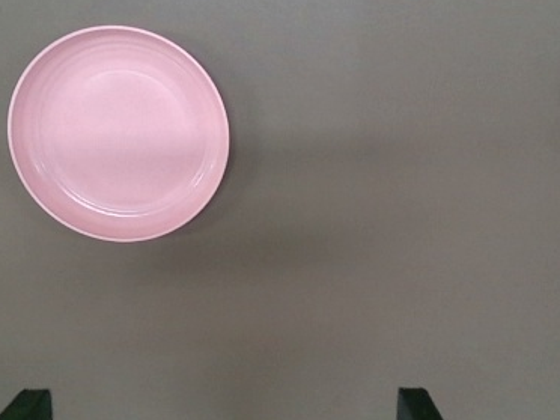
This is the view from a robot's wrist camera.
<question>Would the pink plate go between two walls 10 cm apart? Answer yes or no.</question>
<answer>no</answer>
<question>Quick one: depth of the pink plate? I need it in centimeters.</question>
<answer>55 cm</answer>
